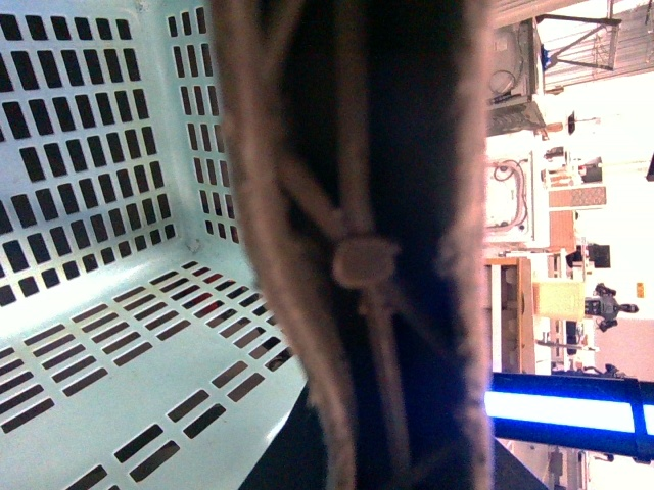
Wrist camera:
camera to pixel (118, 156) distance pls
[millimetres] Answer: The depth is 289 millimetres.
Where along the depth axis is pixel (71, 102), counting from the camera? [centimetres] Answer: Looks like 25.9 centimetres.
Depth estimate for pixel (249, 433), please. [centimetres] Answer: Roughly 7.4 centimetres.
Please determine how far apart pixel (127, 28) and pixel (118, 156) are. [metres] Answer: Straight line: 0.086 metres.
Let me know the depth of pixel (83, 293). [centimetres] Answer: The depth is 29.9 centimetres.
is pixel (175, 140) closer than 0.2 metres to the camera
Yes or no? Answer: no
